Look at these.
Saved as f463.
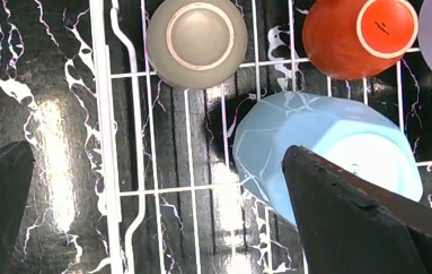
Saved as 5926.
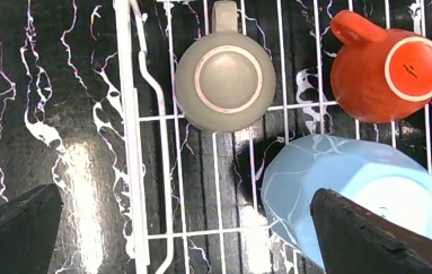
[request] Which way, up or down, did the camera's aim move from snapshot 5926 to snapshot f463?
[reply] down
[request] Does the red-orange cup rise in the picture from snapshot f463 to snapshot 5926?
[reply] no
